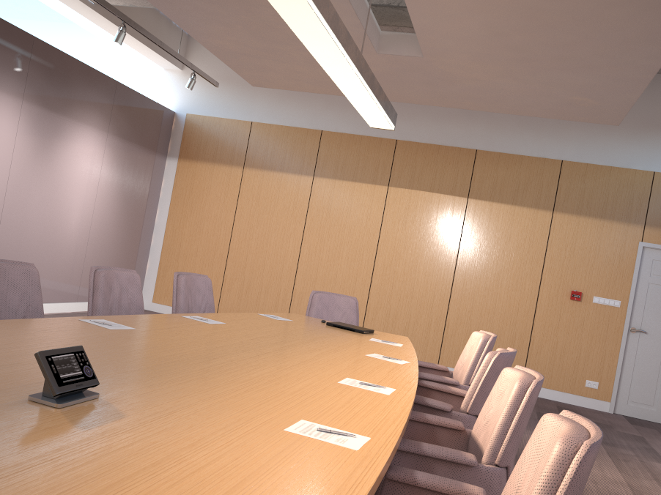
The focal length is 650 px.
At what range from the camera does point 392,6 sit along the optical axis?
6.26m

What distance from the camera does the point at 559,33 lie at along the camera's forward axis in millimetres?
4550

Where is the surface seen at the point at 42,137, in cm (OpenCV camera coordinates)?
(-323, -124, 722)

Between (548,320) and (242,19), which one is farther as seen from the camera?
(548,320)

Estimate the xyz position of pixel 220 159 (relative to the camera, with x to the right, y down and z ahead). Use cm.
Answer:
(-163, -131, 963)

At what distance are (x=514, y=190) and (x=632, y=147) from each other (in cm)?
150

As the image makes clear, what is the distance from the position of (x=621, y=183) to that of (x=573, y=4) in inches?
186

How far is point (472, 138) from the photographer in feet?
28.6

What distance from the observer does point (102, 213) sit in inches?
336

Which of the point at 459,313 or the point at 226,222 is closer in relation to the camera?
the point at 459,313

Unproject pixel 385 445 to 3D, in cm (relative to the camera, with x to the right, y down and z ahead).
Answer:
(17, 60, 197)

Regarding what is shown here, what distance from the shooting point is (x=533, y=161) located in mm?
8507

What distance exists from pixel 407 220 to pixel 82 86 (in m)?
4.46

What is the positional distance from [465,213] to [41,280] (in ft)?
17.7

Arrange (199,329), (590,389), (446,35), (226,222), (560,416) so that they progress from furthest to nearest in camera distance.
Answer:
(226,222)
(590,389)
(446,35)
(199,329)
(560,416)

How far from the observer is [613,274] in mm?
8181

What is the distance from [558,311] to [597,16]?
4.87 metres

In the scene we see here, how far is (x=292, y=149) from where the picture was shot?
9348 mm

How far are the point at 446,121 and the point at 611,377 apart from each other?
3.90 meters

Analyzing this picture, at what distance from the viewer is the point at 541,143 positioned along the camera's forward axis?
8.50 m

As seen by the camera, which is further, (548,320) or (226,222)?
(226,222)

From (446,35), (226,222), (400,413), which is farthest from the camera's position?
(226,222)

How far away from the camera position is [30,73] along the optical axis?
6.90 metres
